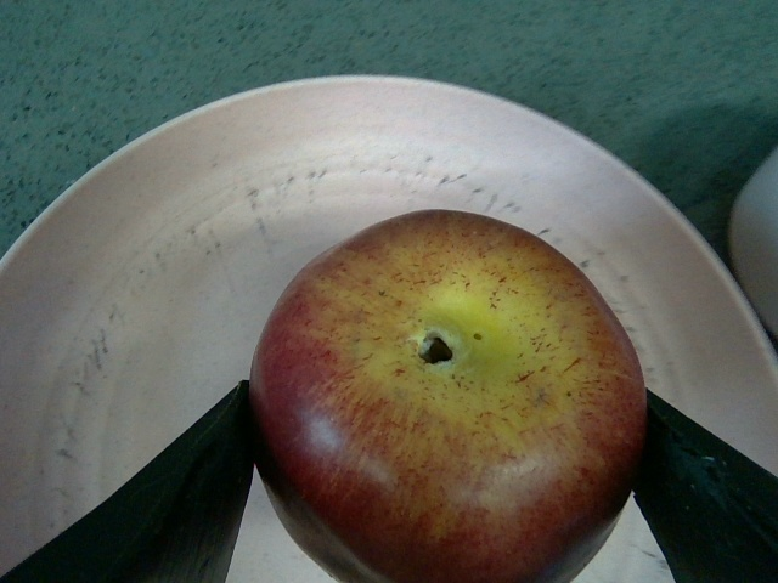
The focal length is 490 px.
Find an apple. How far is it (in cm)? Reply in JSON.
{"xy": [446, 391], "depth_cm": 7.2}
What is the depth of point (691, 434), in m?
0.081
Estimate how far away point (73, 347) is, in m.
0.138
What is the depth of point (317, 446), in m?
0.072
